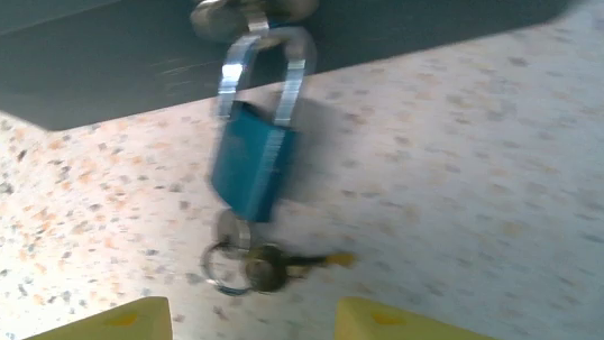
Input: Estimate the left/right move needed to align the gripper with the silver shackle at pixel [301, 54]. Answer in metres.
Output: right 0.011 metres
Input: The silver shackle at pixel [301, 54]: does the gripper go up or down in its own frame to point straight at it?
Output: up
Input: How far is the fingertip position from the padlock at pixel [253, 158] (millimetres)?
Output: 37 millimetres
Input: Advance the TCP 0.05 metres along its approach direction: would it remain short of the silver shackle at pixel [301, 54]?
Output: no
